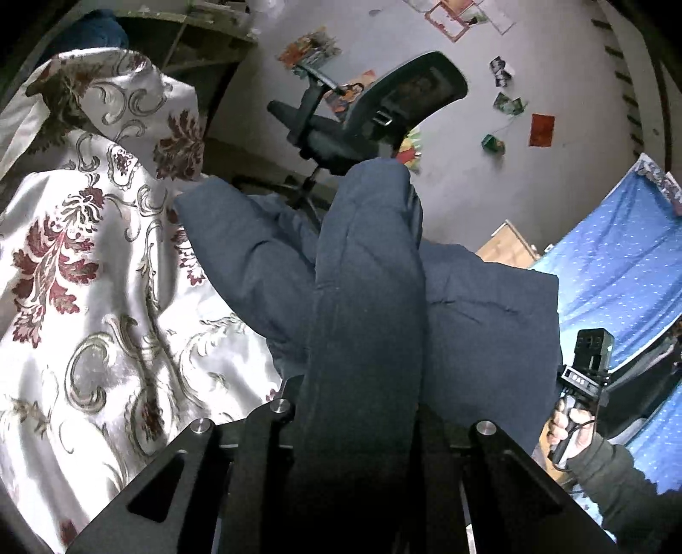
the surface at (x=469, y=278) distance from viewpoint (feet)	0.6
the surface at (x=344, y=113) distance from viewpoint (feet)	4.6
the surface at (x=492, y=184) distance from viewpoint (feet)	6.3
the surface at (x=196, y=431) distance from viewpoint (feet)	0.2
the surface at (x=469, y=236) distance from viewpoint (feet)	7.8
the surface at (x=493, y=228) distance from viewpoint (feet)	7.6
Distance (the surface at (x=196, y=431), the surface at (x=469, y=278)) (feet)	0.6
straight-line distance the surface at (x=492, y=184) to the surface at (x=493, y=228) (feet)	1.8
